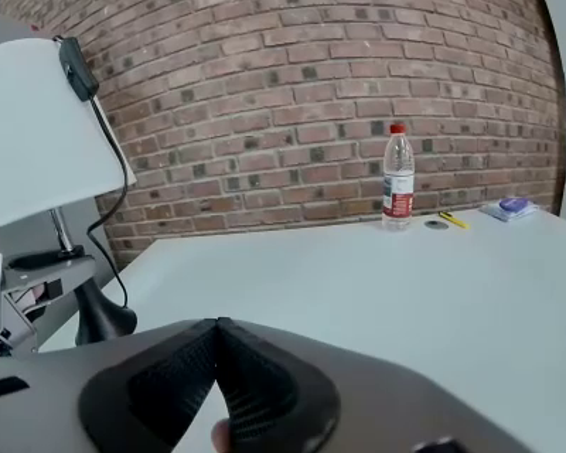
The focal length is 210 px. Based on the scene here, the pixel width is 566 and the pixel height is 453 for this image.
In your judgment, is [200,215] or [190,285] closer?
[190,285]

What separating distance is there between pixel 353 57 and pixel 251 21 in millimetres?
303

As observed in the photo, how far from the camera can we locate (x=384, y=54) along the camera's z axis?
523 millimetres

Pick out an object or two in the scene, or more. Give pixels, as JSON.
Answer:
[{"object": "lamp", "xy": [33, 142]}]

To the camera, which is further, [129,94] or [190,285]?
[129,94]

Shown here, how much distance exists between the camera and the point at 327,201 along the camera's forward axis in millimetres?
669

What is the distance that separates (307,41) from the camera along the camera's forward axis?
0.495 metres

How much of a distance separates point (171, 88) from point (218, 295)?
1.933ft

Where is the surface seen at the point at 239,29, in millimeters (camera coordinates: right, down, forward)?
(-83, -554, 459)

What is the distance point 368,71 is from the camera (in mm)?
539

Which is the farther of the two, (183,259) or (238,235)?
(238,235)

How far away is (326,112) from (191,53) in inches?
16.73

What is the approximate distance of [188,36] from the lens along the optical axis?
0.445 meters

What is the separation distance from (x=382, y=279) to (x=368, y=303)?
0.064 m

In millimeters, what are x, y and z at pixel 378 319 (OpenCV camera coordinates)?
(131, 122, 282)

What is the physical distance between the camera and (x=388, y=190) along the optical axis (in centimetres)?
45.6

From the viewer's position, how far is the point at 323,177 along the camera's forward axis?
0.640 m

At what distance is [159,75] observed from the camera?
1.563 feet
